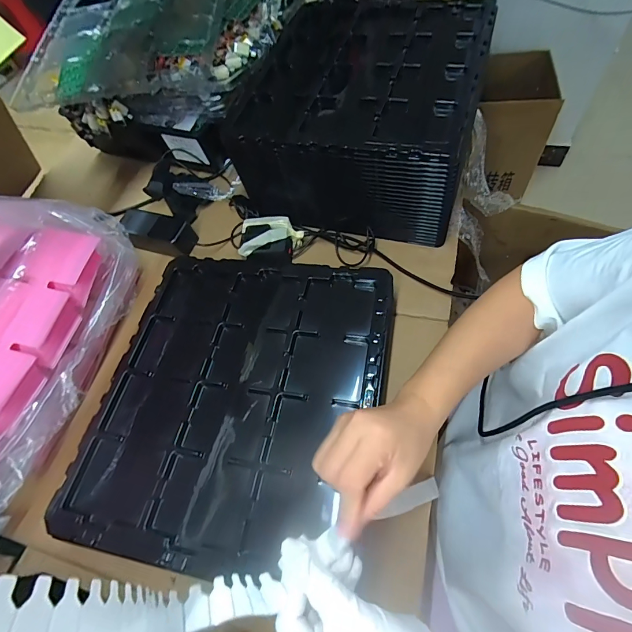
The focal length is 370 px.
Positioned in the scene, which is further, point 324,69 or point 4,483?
point 324,69

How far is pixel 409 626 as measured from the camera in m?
0.273

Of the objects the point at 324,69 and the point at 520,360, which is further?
the point at 324,69

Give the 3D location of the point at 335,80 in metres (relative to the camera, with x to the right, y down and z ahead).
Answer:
(0.031, -0.363, 0.552)

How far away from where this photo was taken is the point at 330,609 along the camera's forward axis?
10.70 inches

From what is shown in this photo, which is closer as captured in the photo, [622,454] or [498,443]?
[622,454]

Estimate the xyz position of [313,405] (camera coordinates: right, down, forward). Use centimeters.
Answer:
(-0.3, 11.4, 47.5)

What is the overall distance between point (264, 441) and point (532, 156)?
1.303m

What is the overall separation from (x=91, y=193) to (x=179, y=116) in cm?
28.0

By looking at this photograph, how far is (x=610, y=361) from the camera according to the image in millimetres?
263

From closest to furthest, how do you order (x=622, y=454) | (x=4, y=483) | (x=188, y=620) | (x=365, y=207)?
1. (x=622, y=454)
2. (x=188, y=620)
3. (x=4, y=483)
4. (x=365, y=207)

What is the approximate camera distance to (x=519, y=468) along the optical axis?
32.4cm

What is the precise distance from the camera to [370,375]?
0.428 m

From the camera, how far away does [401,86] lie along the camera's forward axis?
0.531 meters

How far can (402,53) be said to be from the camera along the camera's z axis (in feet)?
1.810

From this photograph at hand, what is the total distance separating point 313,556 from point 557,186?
1.765 m

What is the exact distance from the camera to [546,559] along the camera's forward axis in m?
0.269

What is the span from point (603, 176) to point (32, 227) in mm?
1923

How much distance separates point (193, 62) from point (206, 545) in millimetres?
674

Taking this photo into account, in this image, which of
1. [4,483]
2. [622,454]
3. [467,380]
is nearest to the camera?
[622,454]

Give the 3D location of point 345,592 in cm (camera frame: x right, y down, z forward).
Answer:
(2.2, 20.1, 27.3)

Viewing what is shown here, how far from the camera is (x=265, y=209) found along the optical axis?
64.8 cm

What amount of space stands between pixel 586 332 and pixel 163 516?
17.71 inches
